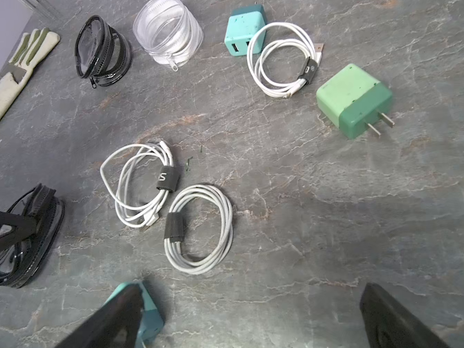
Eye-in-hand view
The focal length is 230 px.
> Which way, and how far, should the hand shift sideways to be centered on the green adapter @ 353,102 in centimetres? Roughly is fine.
Right: 8 cm
> What is the two-direction offset between the gripper axis and the pale adapter @ 245,31 in centimetres? Roughly is fine.
Left: 1 cm, up: 10 cm
> Which way, up or down in the wrist camera picture, should the jaws move so they point straight at the green adapter @ 353,102?
Up
